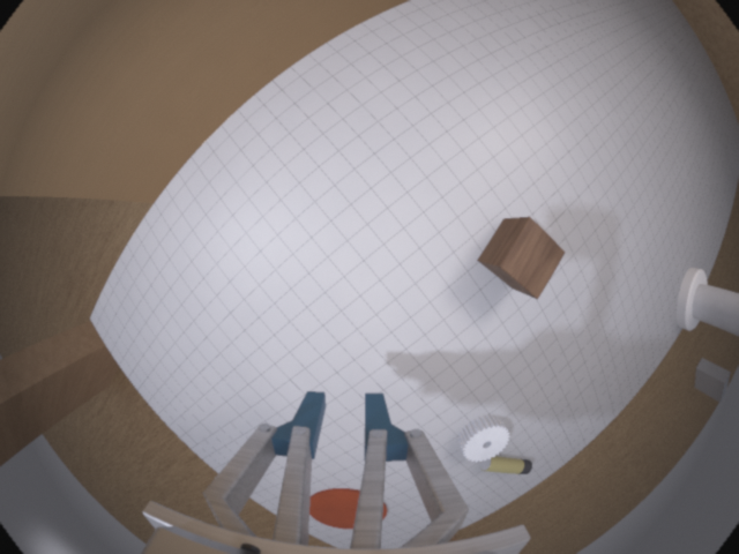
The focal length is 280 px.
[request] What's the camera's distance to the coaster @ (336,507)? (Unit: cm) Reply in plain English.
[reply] It's about 23.6 centimetres away.
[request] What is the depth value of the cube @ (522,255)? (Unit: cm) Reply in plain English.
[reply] Roughly 15.6 centimetres from the viewpoint.
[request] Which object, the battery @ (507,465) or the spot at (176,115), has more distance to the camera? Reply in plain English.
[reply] The farther one is the spot at (176,115).
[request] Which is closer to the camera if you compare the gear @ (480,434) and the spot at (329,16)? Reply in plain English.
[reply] The gear @ (480,434) is in front.
